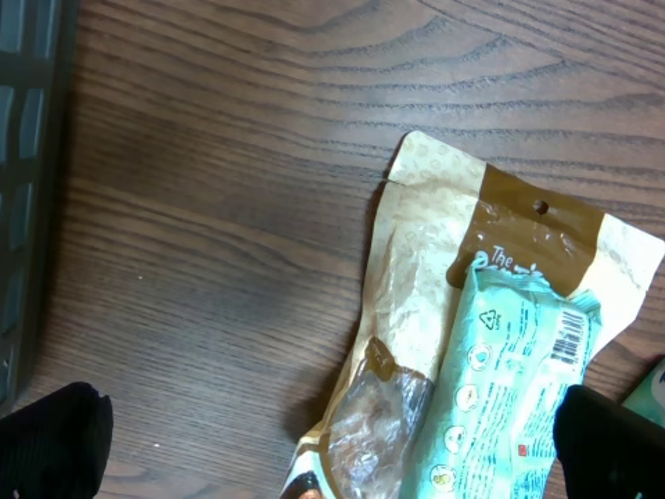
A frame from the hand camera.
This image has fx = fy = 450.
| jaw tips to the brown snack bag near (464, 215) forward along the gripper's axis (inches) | 5 |
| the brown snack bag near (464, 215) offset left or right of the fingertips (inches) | right by 3 |
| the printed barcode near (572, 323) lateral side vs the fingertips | right |
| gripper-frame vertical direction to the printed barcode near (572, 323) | down |
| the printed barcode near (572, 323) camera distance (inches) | 8 |
